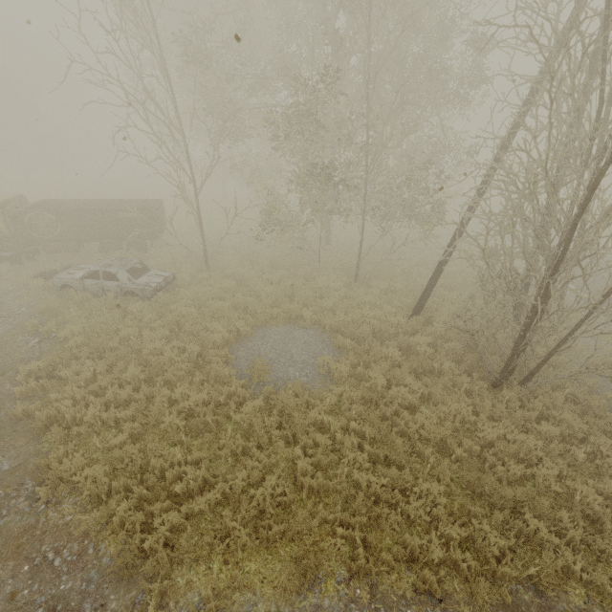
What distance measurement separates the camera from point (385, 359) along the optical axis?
926 centimetres

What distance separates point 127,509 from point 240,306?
23.7ft

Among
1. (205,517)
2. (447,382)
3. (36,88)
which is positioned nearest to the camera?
(205,517)

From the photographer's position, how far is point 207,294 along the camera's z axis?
39.3ft

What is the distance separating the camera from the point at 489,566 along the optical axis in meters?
4.69

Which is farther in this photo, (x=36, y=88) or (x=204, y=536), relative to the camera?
(x=36, y=88)

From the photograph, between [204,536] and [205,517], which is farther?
[205,517]

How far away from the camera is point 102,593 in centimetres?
439

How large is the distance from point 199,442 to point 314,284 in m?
7.87

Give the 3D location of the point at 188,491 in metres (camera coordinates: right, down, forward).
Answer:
(-2.14, 3.40, 5.60)

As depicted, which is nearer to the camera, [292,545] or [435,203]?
[292,545]

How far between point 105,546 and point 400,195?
584 inches

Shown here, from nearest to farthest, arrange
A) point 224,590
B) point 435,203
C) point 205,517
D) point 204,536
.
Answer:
point 224,590
point 204,536
point 205,517
point 435,203

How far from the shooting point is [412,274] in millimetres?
14938

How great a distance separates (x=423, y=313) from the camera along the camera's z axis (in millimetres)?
11258

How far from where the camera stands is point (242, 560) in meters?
4.80

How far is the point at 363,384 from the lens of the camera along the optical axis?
8.19m

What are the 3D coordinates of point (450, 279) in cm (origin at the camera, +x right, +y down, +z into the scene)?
(663, -120, 1401)

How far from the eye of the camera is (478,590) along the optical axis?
4449 millimetres

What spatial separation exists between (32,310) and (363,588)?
13.4m

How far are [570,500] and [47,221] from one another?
20.8 m

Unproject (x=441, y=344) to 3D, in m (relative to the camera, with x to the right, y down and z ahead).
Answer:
(4.38, 1.25, 9.91)
